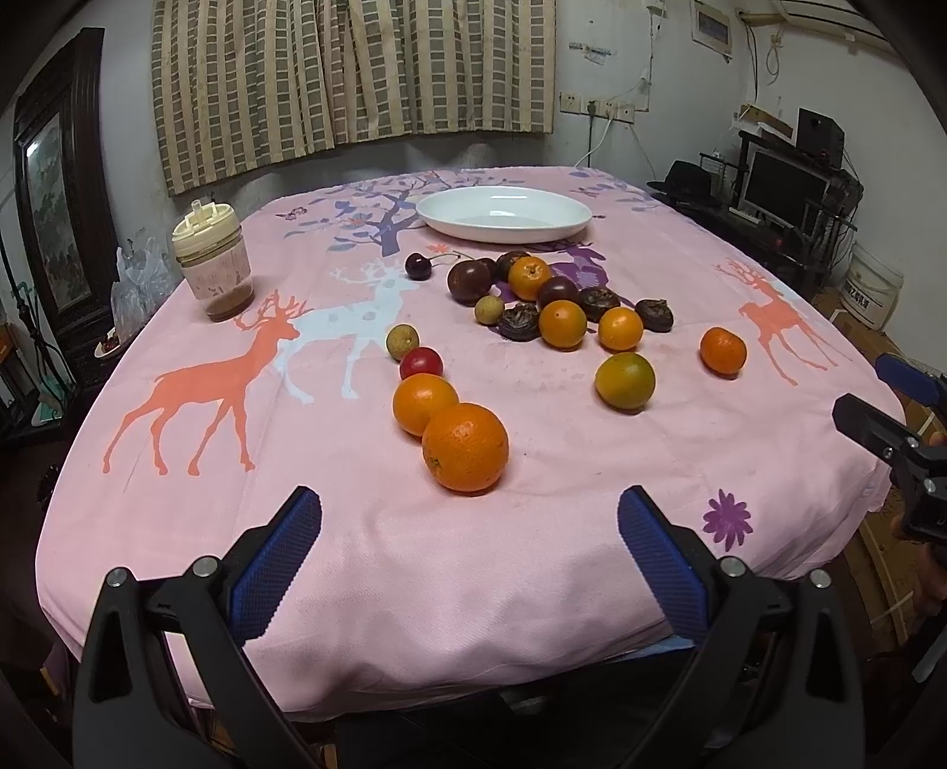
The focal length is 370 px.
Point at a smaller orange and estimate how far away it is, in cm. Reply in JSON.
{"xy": [424, 404], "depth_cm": 19.6}
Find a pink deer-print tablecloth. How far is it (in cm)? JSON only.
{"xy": [533, 568], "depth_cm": 14.1}
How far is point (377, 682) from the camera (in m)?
0.114
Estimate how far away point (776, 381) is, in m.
0.238
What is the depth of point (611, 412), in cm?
22.2
